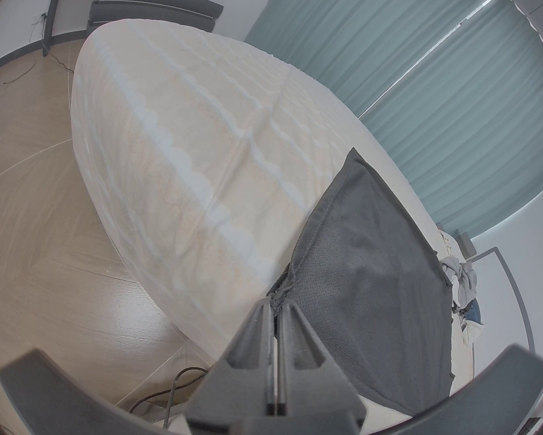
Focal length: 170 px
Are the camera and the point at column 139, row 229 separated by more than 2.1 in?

yes

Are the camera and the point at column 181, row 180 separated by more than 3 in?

yes

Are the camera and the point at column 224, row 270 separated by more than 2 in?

yes

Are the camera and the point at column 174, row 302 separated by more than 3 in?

yes

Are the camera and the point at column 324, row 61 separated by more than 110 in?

no

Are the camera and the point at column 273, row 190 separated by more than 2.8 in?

yes

